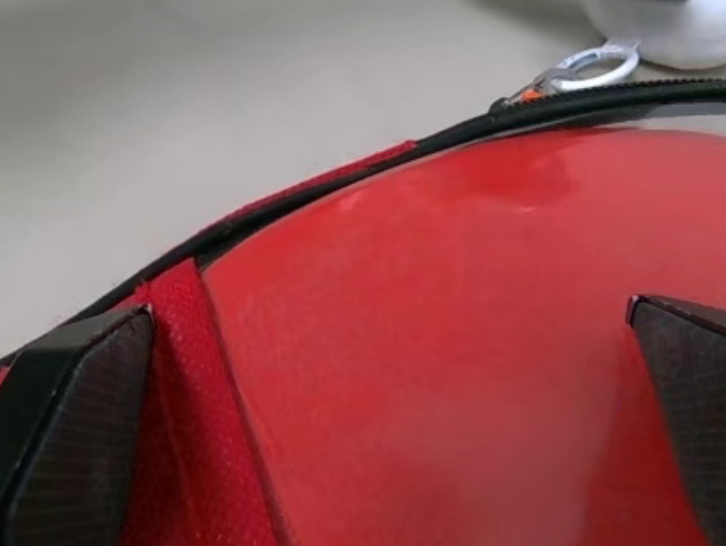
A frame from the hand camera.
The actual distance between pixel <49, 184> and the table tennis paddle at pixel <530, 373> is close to 12.8 centimetres.
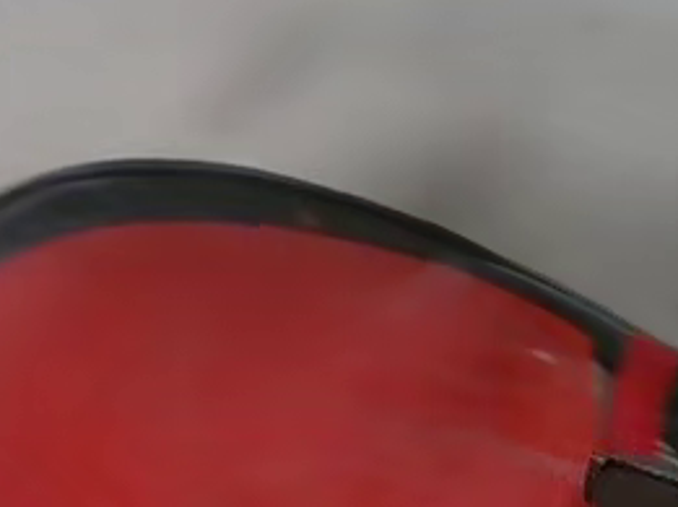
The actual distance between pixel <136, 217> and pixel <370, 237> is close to 6.2 centimetres.
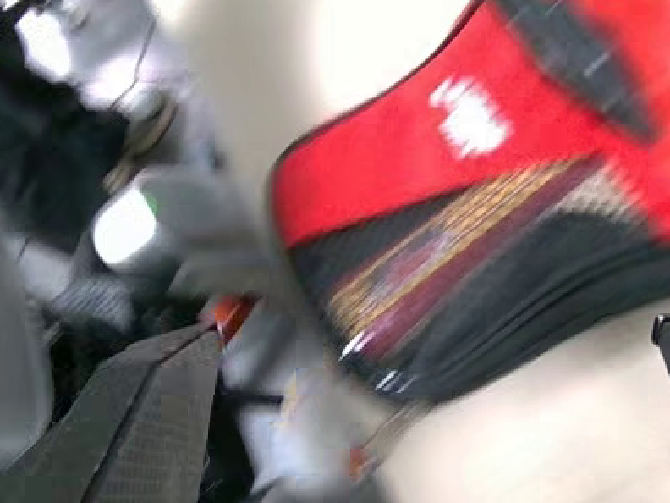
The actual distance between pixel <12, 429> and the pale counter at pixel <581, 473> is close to 20.5 centimetres.
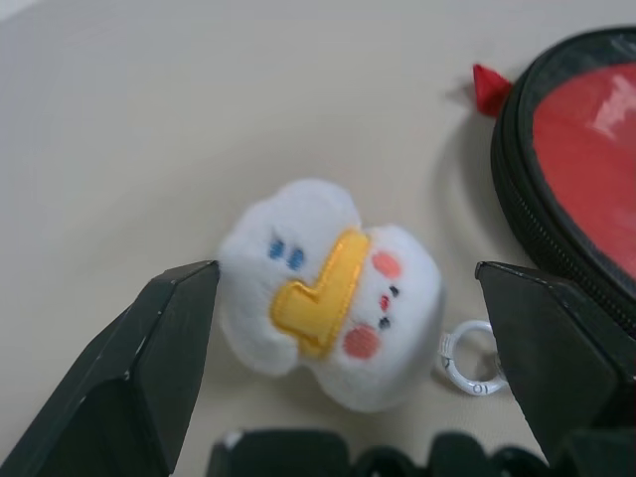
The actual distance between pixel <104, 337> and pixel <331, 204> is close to 6.4 centimetres.
